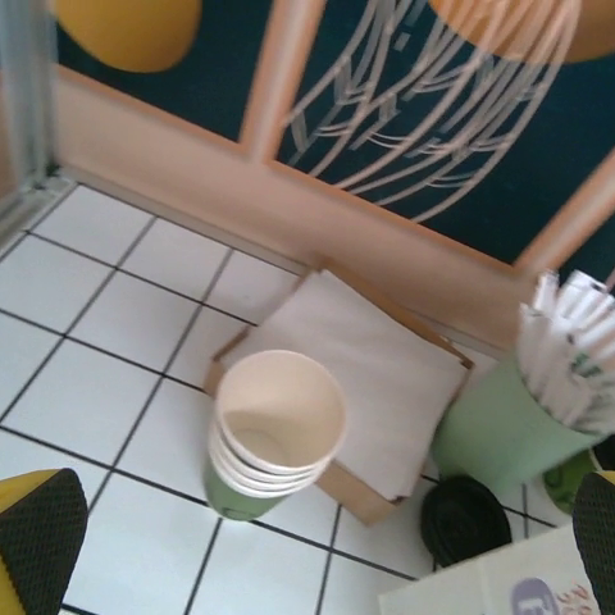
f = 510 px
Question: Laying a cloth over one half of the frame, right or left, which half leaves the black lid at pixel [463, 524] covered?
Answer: Right.

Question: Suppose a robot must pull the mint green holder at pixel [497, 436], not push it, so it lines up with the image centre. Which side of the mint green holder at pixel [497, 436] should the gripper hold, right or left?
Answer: Left.

